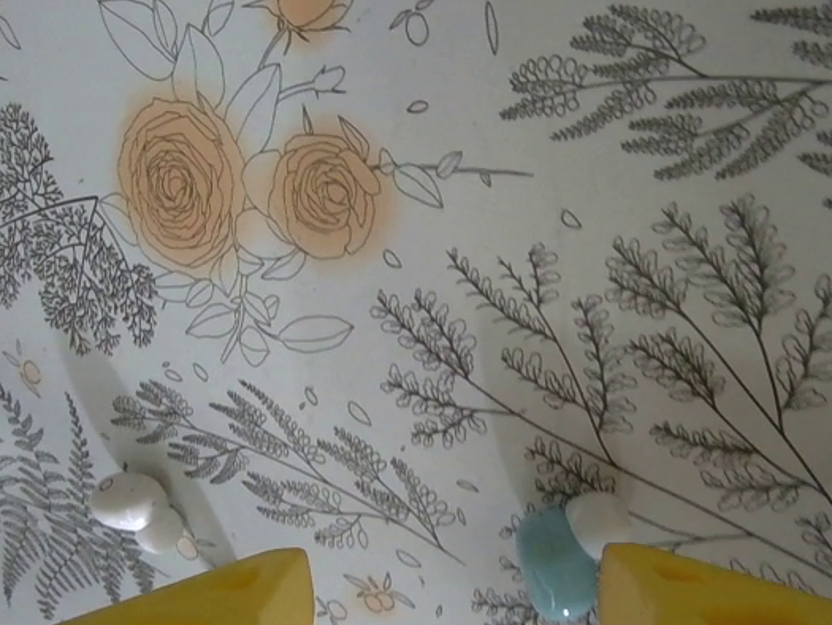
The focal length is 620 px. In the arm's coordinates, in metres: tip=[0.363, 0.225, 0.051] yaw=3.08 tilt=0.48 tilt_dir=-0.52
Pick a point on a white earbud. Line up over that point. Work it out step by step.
White earbud: at (133, 506)
Going straight down, the gripper lands at: (531, 474)
Offset right in the image ≈ -0.108 m
Offset up in the image ≈ -0.025 m
Image right, in the arm's axes = (cos(yaw), sin(yaw)) = (cos(3.08), sin(3.08)) = (-0.998, 0.062)
Image up, in the arm's axes = (-sin(yaw), cos(yaw)) = (-0.062, -0.998)
Move = offset right · image right + offset up · image up = -0.108 · (-0.998, 0.062) + (-0.025) · (-0.062, -0.998) = (0.109, 0.018) m
Goal = tip + move = (0.363, 0.225) + (0.109, 0.018) = (0.472, 0.243) m
Distance to move = √(0.109² + 0.018²) = 0.110 m
Lined up to begin with (within 0.02 m)? 0.110 ≥ 0.02, so no
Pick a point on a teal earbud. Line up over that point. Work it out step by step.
Teal earbud: at (557, 571)
Going straight down, the gripper lands at: (531, 474)
Offset right in the image ≈ 0.009 m
Offset up in the image ≈ -0.012 m
Image right, in the arm's axes = (cos(yaw), sin(yaw)) = (cos(3.08), sin(3.08)) = (-0.998, 0.062)
Image up, in the arm's axes = (-sin(yaw), cos(yaw)) = (-0.062, -0.998)
Move = offset right · image right + offset up · image up = 0.009 · (-0.998, 0.062) + (-0.012) · (-0.062, -0.998) = (-0.008, 0.013) m
Goal = tip + move = (0.363, 0.225) + (-0.008, 0.013) = (0.355, 0.238) m
Distance to move = √((-0.008)² + 0.013²) = 0.015 m
Lined up to begin with (within 0.02 m)? 0.015 < 0.02, so yes
